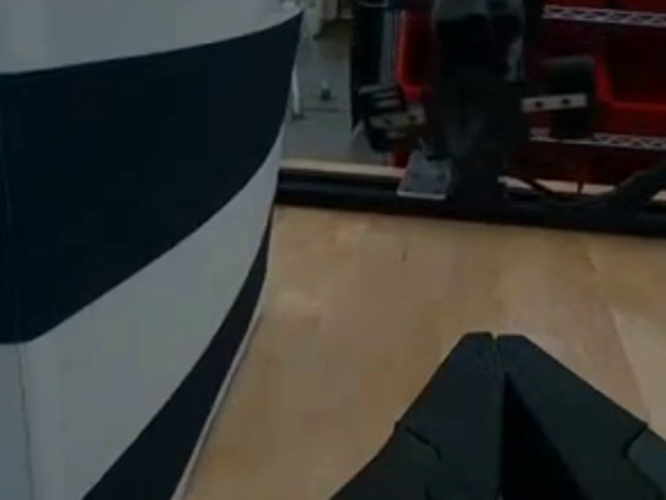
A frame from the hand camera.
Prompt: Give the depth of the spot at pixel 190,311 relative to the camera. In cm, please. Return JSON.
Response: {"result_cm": 29.2}

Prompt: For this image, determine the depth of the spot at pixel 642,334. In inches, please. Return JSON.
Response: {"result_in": 20.5}

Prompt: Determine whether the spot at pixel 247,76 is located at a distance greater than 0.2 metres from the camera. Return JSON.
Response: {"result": true}

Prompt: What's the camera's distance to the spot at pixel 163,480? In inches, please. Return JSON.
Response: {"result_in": 12.2}

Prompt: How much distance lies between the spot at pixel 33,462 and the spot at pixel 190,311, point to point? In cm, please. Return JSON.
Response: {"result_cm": 9.8}

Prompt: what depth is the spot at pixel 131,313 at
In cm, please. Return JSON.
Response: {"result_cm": 23.4}

